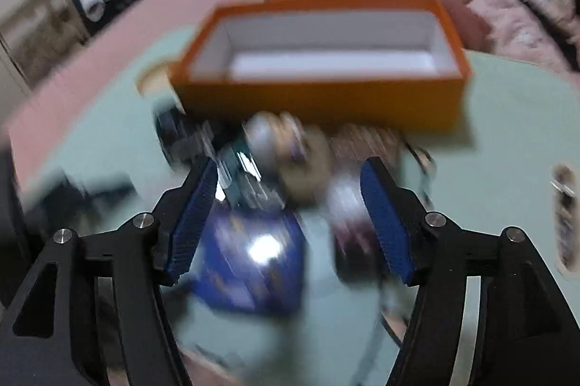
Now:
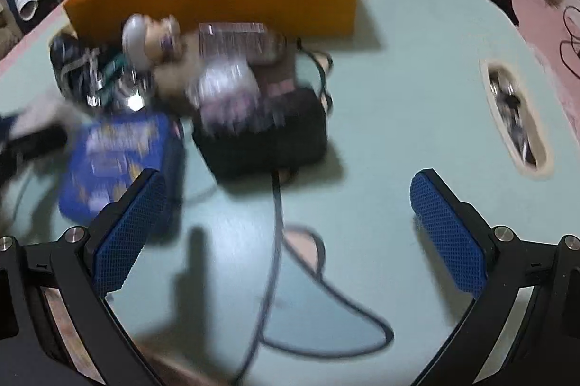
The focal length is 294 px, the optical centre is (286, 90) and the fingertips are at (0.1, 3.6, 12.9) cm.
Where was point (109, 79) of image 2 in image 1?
[234, 174]
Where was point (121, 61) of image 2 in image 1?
[238, 147]
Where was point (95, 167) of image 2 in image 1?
[233, 268]
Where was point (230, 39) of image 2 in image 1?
[351, 147]
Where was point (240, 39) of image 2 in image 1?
[360, 146]
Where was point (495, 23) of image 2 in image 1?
[572, 120]
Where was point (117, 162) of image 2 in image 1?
[256, 265]
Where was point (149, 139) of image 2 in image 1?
[282, 243]
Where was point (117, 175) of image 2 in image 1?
[257, 276]
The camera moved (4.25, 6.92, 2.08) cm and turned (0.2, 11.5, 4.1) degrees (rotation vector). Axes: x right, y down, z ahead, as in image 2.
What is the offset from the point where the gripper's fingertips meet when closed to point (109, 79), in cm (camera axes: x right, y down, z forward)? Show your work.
Match in image 1: (234, 174)
Lens distortion: noticeable, but triangulation still works here
With the camera's turn undone = (234, 174) rotated by (-0.2, -11.5, -4.1) degrees = (177, 186)
Disparity in y = 186 - 79 = 107 px
Pixels from centre = 186 - 90 = 96 px
Depth = (focal length * move down - pixels from centre * move ahead) / disparity = (294 * 6.92 - 96 * 2.08) / 107 = (2034.48 - 199.68) / 107 = 1834.8 / 107 = 17.1 cm
Right of the camera ~ -11.9 cm
Down from the camera ~ -0.7 cm
From the fingertips = (right, down, depth) - fingertips = (-11.9, -0.7, 17.1) - (0.1, 3.6, 12.9) = (-12.0, -4.3, 4.2) cm
Is that point where the fingertips would close? no
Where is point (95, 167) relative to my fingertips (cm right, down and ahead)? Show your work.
Match in image 1: (233, 268)
Lens distortion: too large to triangulate
Estimated depth ~ 11.9 cm
Right of the camera ~ -9.5 cm
Down from the camera ~ 3.8 cm
From the fingertips = (right, down, depth) - fingertips = (-9.5, 3.8, 11.9) - (0.1, 3.6, 12.9) = (-9.6, 0.2, -1.0) cm
Is that point where the fingertips would close? no
